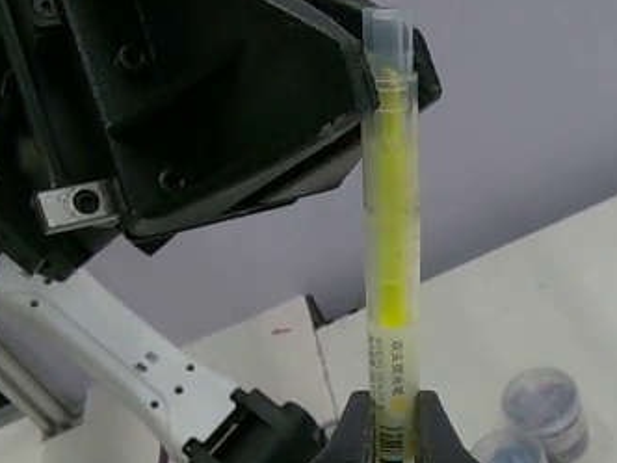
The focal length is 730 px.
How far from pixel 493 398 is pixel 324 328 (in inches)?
8.72

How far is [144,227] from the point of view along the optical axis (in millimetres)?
176

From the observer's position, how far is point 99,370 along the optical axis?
50.9cm

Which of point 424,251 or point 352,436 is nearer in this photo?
point 352,436

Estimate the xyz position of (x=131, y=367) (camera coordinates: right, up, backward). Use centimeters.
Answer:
(-11.7, -9.1, -50.0)

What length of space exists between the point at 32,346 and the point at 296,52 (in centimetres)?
72.8

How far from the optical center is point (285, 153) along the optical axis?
0.469 feet

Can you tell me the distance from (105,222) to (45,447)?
0.694 metres

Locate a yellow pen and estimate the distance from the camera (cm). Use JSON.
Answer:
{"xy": [391, 218], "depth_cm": 12.6}

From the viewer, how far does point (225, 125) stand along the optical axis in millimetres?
161

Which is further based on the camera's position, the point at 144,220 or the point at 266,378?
the point at 266,378

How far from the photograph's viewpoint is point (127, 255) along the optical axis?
76.1 centimetres

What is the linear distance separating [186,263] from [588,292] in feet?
1.320

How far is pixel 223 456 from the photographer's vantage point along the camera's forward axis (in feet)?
1.583

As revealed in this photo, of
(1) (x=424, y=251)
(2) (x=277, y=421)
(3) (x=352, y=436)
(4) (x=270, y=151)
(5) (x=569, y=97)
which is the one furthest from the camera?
(1) (x=424, y=251)

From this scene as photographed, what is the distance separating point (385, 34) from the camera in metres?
0.116

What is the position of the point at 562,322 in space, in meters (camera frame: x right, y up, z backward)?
(0.231, -0.082, -0.639)

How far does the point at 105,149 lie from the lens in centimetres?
18.0
